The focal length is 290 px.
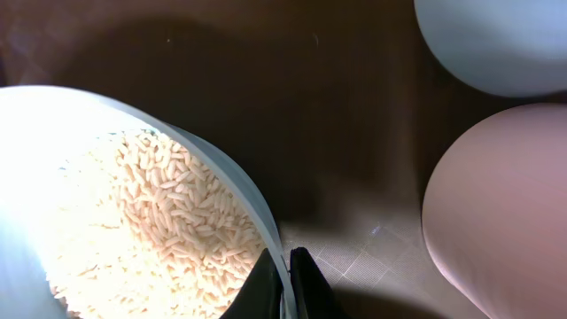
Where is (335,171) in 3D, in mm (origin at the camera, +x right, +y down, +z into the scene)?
(18, 4, 105)

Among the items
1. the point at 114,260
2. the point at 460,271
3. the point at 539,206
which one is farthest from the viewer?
the point at 114,260

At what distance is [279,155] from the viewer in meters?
0.11

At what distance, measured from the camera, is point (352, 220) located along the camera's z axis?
4.23 inches

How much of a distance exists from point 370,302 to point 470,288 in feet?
0.12

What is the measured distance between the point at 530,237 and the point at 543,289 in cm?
1.1

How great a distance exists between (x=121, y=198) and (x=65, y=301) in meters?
0.06

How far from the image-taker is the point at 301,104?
4.04 inches

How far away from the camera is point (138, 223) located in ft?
0.36

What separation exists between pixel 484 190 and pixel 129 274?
13.0 cm

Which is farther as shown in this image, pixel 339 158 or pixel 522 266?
pixel 339 158

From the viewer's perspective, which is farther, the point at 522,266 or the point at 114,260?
the point at 114,260

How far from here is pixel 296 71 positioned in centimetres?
10.1

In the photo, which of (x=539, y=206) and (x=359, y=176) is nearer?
(x=539, y=206)

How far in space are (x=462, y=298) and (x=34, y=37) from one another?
0.19 meters

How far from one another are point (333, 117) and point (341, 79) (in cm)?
1.3

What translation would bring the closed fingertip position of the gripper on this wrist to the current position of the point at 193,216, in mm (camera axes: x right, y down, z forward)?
(-34, -12, 13)

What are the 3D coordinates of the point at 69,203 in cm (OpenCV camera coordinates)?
(-8.6, 1.7, 11.4)

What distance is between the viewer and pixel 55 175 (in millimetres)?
113

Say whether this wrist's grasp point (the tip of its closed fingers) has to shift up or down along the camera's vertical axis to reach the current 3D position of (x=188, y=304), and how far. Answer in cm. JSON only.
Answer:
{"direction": "down", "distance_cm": 2.4}

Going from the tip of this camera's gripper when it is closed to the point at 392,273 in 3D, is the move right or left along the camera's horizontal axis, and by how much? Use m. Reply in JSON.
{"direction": "right", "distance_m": 0.042}

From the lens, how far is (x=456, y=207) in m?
0.09

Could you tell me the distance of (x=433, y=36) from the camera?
0.09m

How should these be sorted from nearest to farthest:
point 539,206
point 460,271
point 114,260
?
point 539,206 → point 460,271 → point 114,260

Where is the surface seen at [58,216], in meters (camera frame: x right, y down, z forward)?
(-0.092, 0.023, 0.115)

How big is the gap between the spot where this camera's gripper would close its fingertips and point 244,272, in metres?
0.02

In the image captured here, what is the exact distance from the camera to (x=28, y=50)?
10.8 centimetres
